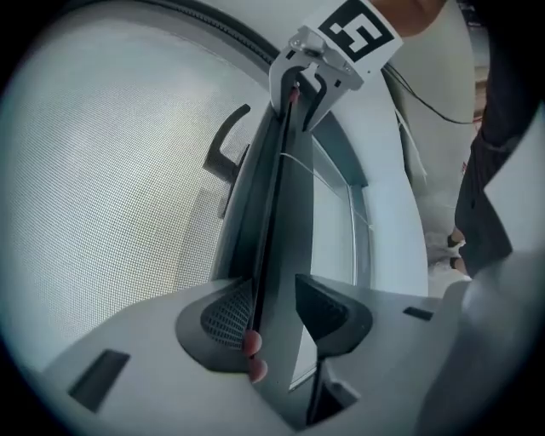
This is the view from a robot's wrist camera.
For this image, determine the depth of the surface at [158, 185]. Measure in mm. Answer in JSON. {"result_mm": 121}
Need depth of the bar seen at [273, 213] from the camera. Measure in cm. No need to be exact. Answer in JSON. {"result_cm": 12}
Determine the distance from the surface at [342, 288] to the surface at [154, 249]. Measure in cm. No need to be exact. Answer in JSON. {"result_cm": 17}
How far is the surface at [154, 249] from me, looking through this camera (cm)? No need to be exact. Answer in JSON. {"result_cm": 11}
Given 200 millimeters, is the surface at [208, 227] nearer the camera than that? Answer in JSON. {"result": true}
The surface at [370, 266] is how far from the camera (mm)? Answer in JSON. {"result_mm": 548}
